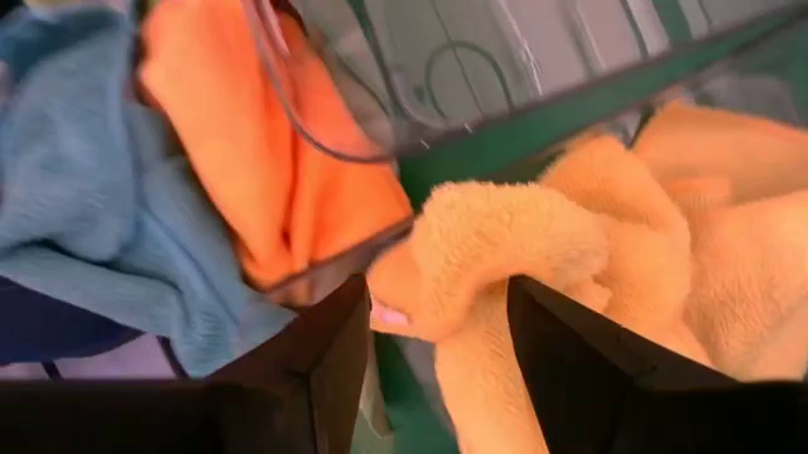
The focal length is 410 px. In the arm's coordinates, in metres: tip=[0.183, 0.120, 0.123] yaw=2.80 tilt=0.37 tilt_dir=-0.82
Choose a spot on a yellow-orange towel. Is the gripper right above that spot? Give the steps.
Yellow-orange towel: pixel (442, 271)
Spot straight below the gripper: (445, 298)
Error right in the picture ≈ 0.000 m
Error up in the picture ≈ 0.007 m
Picture right, in the arm's axes = (cos(yaw), sin(yaw)) = (cos(2.80), sin(2.80)) = (-0.942, 0.335)
Picture up, in the arm's axes = (-sin(yaw), cos(yaw)) = (-0.335, -0.942)
Move = error right * picture right + error up * picture up = 0.000 * (-0.942, 0.335) + 0.007 * (-0.335, -0.942) = (-0.002, -0.007) m
Target = tip + move = (0.183, 0.120) + (-0.002, -0.007) = (0.181, 0.113) m
Length of the move = sqrt((-0.002)^2 + (-0.007)^2) = 0.007 m
Lined up (within 0.02 m)? 0.007 < 0.02, so yes
